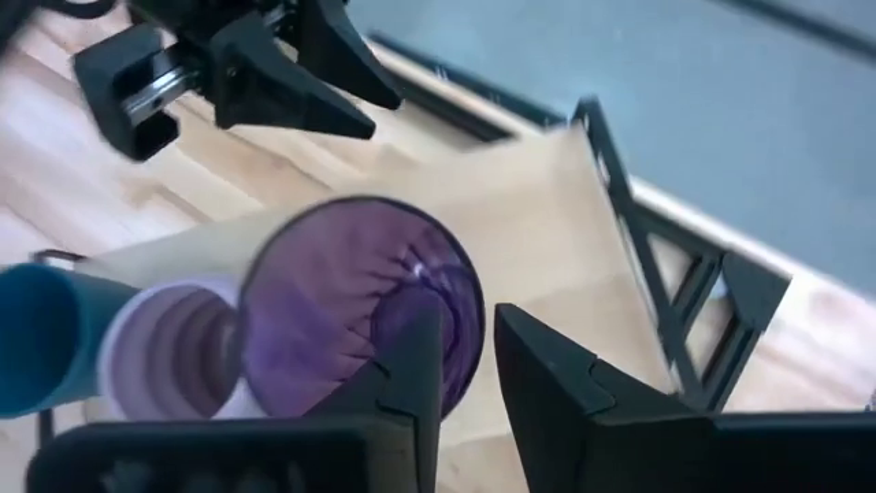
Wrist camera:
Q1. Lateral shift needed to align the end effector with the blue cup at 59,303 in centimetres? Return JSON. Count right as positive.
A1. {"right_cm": -24.0}

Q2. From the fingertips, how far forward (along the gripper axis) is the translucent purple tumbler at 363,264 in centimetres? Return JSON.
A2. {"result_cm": 5.1}

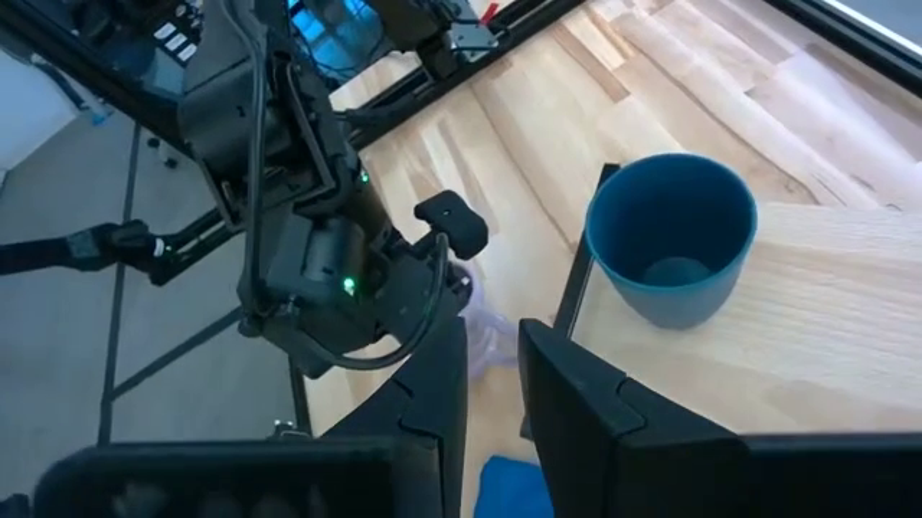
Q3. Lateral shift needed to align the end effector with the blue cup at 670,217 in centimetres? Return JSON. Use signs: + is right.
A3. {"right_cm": 11.8}

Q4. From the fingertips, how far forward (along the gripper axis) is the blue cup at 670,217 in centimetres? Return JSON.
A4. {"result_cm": 18.0}

